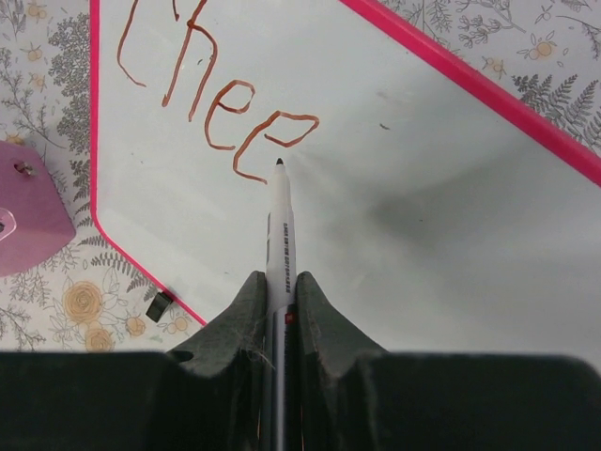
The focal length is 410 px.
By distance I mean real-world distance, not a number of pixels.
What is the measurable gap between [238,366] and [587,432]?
0.160 ft

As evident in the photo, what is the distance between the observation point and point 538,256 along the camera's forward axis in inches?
6.35

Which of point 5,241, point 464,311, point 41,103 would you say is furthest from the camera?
point 41,103

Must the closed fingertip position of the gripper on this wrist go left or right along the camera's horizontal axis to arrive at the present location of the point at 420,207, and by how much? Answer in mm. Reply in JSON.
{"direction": "right", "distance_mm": 58}

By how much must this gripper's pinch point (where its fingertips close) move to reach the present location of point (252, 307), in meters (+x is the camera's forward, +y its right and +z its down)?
(-0.044, -0.006, 0.001)

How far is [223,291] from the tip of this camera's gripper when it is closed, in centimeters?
16.5

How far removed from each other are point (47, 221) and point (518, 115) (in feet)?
1.214

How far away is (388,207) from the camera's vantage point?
184mm

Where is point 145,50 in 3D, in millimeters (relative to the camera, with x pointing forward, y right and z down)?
(210, -82, -92)

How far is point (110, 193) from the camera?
0.307 metres

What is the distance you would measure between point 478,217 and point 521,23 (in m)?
0.301

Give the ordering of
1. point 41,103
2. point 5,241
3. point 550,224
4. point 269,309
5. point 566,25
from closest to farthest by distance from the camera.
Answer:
1. point 269,309
2. point 550,224
3. point 5,241
4. point 566,25
5. point 41,103

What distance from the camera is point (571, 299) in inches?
6.43

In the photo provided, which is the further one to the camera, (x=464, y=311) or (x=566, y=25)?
(x=566, y=25)

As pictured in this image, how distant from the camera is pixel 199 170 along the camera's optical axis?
23.8 centimetres

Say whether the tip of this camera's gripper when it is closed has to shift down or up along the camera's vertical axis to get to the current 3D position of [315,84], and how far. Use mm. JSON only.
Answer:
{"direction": "up", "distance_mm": 79}

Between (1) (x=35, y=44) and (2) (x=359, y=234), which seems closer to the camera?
(2) (x=359, y=234)

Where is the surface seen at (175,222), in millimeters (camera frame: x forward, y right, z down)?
(281, -88, -2)

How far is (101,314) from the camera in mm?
374

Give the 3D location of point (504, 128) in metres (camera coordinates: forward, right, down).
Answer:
(0.144, 0.071, -0.034)

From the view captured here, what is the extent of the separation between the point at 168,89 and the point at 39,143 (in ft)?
0.845

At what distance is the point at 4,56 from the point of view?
15.78 inches

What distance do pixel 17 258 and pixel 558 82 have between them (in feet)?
1.669

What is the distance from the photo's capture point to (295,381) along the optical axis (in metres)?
0.098

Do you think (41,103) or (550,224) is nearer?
(550,224)

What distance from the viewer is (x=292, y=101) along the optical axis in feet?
0.590
